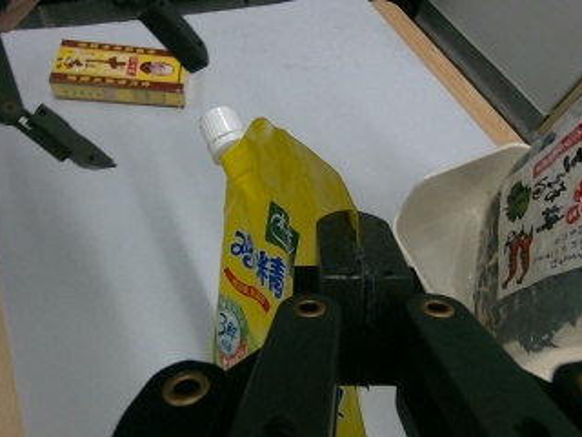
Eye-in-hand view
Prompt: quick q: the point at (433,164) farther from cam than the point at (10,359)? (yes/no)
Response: yes

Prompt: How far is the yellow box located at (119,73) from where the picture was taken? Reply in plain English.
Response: 39.0 centimeters from the camera.

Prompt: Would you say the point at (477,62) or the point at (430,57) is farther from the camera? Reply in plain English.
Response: My answer is the point at (477,62).

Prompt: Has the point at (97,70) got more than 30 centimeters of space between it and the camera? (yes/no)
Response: yes

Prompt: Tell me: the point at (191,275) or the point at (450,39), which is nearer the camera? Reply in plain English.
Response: The point at (191,275) is the nearer one.

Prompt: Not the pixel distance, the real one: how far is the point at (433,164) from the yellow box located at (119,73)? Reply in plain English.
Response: About 33.2 centimeters.

